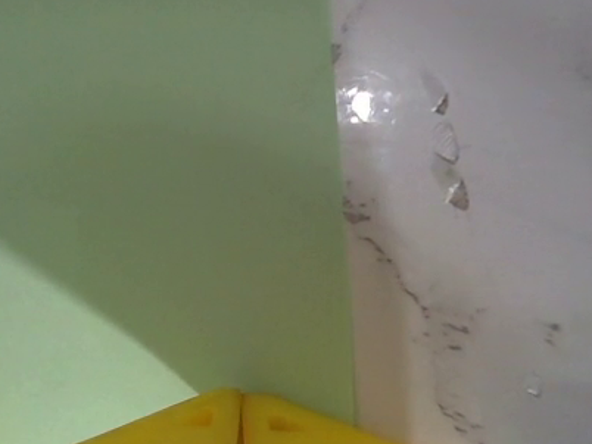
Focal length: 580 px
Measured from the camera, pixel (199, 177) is 8.8 cm away.
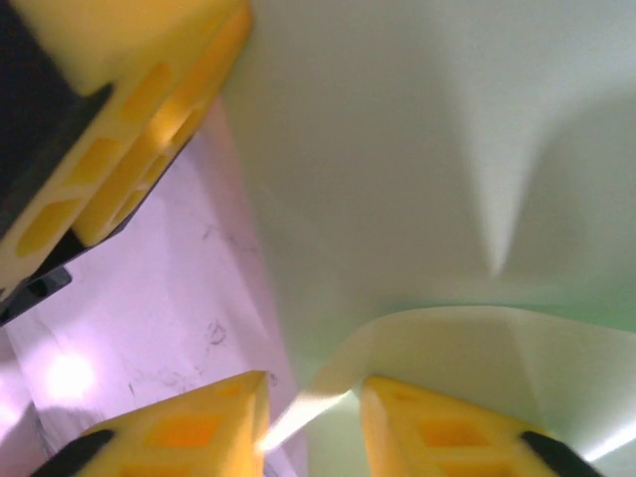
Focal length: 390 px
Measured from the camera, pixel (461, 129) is 6.2 cm away.
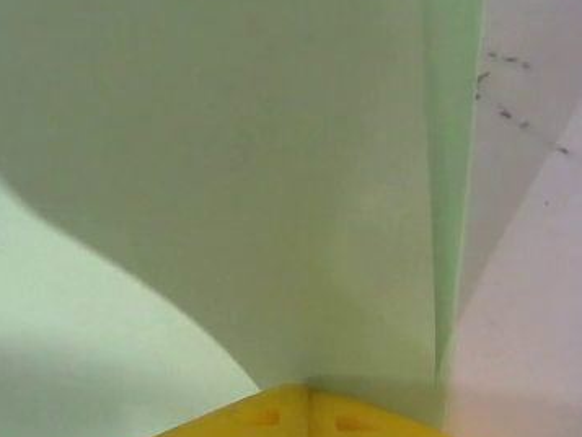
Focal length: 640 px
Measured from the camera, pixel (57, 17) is 9.8 cm away.
